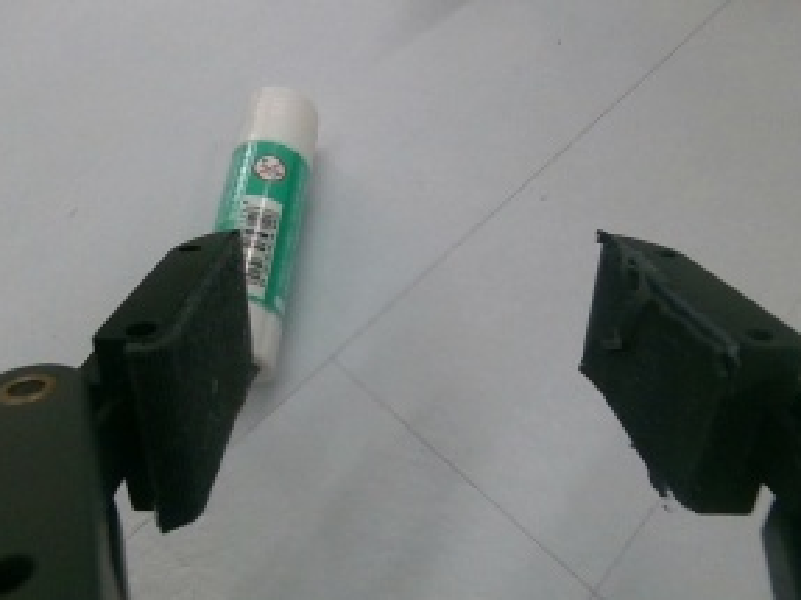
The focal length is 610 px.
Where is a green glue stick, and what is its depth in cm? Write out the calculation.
Pixel: (266, 210)
Edge pixels: (215, 221), (301, 236)
Apparent size = sqrt((301 - 215)^2 + (236 - 221)^2) = 87 px
Physical size: about 2.5 cm
Depth = focal length * physical size / apparent size = 610 * 2.5 / 87 = 17.5 cm
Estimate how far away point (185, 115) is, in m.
0.22
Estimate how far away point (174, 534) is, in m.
0.15
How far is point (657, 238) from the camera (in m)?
0.20
